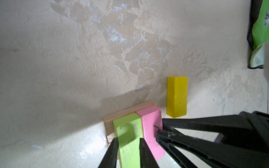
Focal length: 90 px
How far does the hand have to reach forward to get level with the tan bars at (128, 112)? -> 28mm
In the wrist camera, up or down from the end effector centerline, how far is the tan bars at (128, 112)? -> up by 2mm
